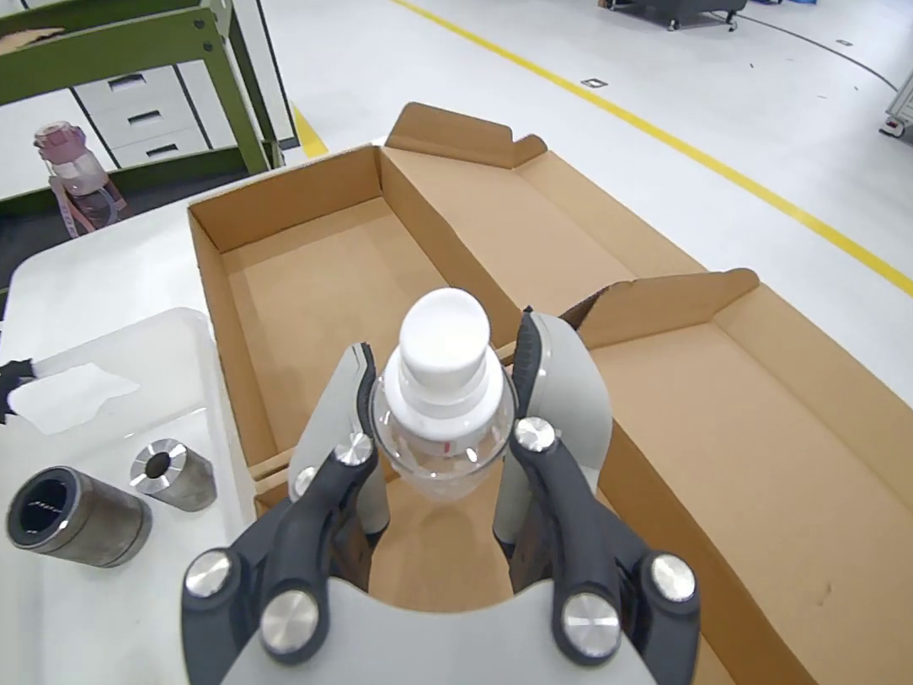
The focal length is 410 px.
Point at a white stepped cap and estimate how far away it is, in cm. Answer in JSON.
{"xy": [444, 372], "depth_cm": 8.2}
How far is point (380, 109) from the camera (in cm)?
198.2
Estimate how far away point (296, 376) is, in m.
0.354
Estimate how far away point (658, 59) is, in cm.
235.5
